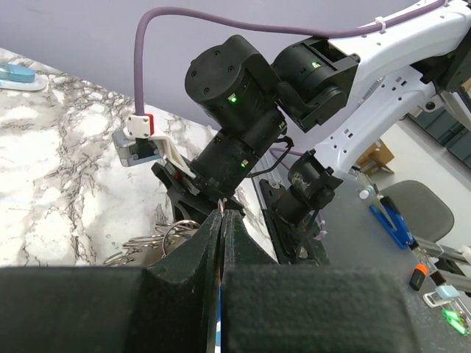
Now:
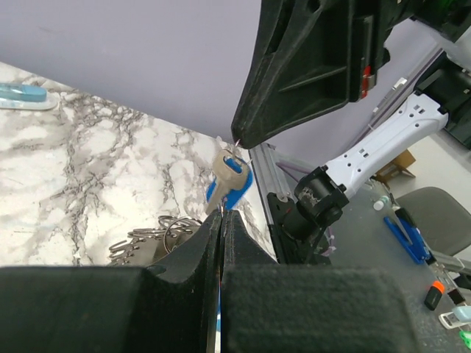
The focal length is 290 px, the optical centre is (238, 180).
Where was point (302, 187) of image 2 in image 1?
[293, 173]
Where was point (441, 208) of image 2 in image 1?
[420, 200]
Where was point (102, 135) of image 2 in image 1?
[94, 119]
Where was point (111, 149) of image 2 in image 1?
[104, 132]
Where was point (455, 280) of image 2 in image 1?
[435, 264]
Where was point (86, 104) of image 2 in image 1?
[76, 87]
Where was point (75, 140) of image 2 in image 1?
[66, 122]
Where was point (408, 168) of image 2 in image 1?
[387, 164]
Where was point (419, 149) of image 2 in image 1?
[397, 146]
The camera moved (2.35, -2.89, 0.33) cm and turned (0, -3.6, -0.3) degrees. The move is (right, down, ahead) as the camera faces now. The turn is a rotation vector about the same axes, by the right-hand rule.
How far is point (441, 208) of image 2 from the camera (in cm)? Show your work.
In image 1: (420, 200)
Lens distortion: small
Corrected for the turn = (420, 200) rotated by (0, 3.6, 0.3) degrees = (446, 202)
Parallax in y = 202 - 208 = -6 px, too small to triangulate
Depth ≈ 136.1 cm
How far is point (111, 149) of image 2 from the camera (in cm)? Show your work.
In image 1: (104, 132)
Lens distortion: small
Corrected for the turn = (104, 132) rotated by (0, 3.6, 0.3) degrees = (126, 133)
Parallax in y = 133 - 149 = -16 px
Pixels from centre = 133 - 180 = -47 px
Depth = (focal length · move down - pixels from centre · move ahead) / parallax = (290 · (-2.89) - (-47) · 0.33) / (-16) = (-838.1 - (-15.51)) / (-16) = -822.59 / (-16) = 51.4 cm
